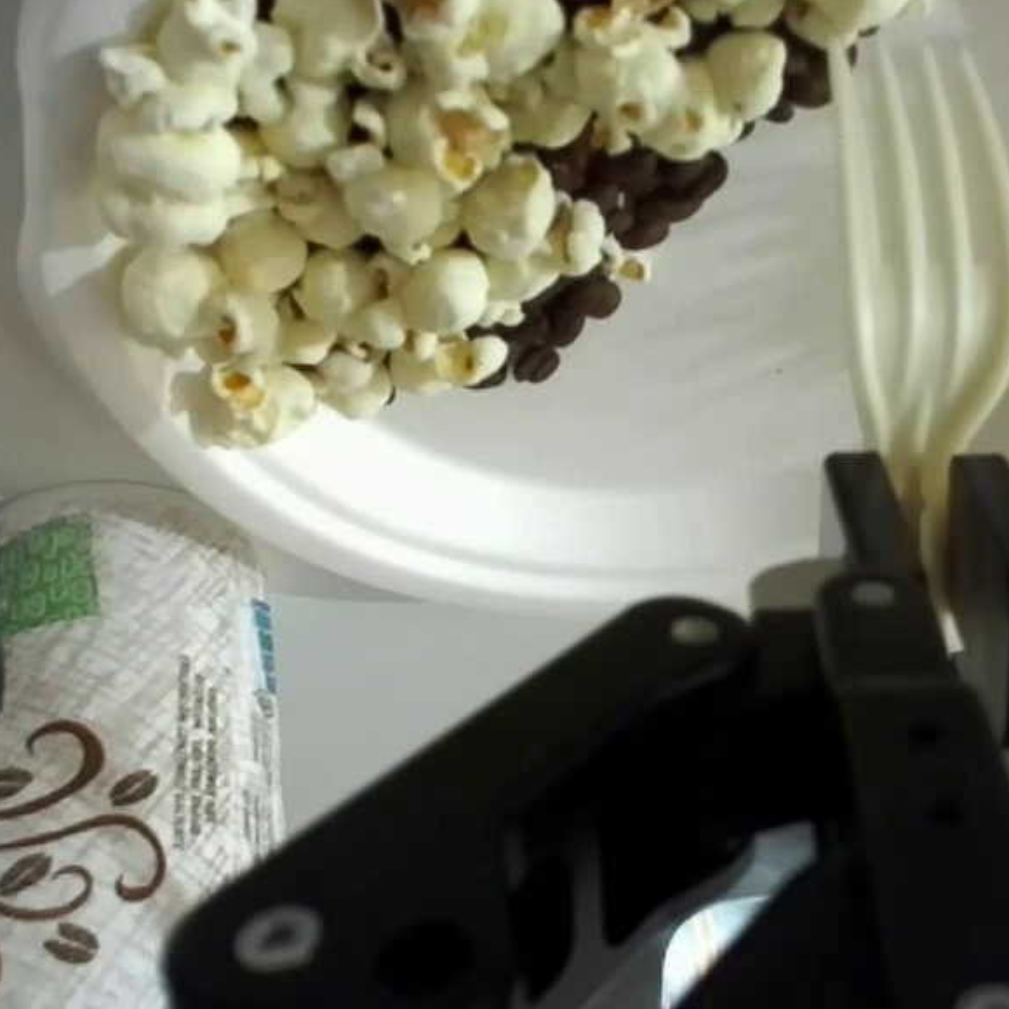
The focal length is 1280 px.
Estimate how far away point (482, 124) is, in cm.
17.7
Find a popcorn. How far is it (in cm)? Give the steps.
Pixel: (171, 280)
Endpoints: (120, 300), (216, 300)
Span in the image = 216 − 120 = 96 px
Actual span ≈ 1.4 cm
Depth = focal length × actual span / span in the image = 1280 × 1.4 / 96 = 18.7 cm
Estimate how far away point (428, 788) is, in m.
0.098
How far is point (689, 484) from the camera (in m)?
0.293
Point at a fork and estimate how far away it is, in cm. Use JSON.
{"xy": [929, 188], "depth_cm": 17.5}
